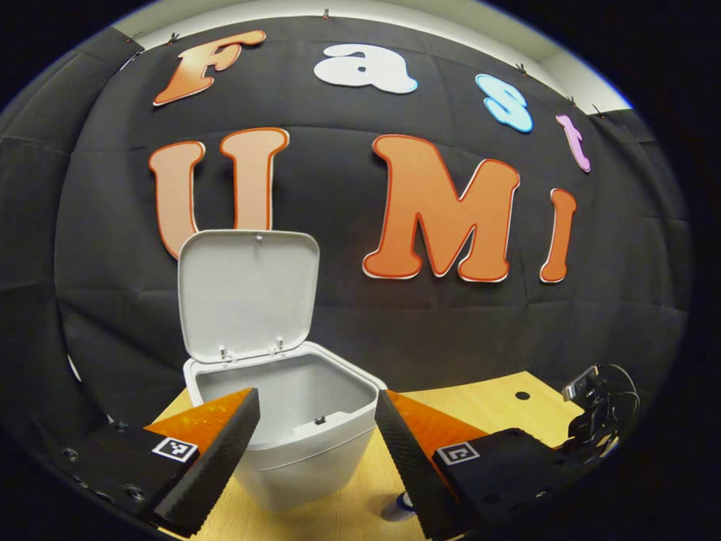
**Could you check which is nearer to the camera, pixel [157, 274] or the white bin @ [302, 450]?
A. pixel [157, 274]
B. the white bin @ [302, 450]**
B

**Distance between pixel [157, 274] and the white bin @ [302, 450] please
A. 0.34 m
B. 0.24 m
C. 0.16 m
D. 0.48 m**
D

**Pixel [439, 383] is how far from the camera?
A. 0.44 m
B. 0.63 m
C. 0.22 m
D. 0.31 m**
B

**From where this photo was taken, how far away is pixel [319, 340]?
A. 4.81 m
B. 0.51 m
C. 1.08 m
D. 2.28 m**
B

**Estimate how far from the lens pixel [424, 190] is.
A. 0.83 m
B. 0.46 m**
B

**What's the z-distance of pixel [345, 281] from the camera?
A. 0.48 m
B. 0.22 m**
A

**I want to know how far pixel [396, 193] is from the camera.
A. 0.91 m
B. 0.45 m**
B

